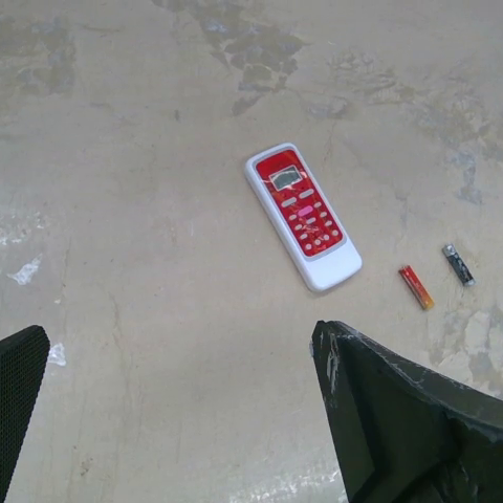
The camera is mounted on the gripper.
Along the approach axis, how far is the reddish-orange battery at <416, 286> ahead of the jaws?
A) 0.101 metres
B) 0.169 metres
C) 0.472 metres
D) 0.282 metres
B) 0.169 metres
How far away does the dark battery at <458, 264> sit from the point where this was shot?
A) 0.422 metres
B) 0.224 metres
A) 0.422 metres
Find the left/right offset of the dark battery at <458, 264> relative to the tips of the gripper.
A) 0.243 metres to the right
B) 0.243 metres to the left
A) 0.243 metres to the right
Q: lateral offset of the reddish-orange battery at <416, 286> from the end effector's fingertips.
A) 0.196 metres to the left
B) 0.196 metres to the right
B) 0.196 metres to the right
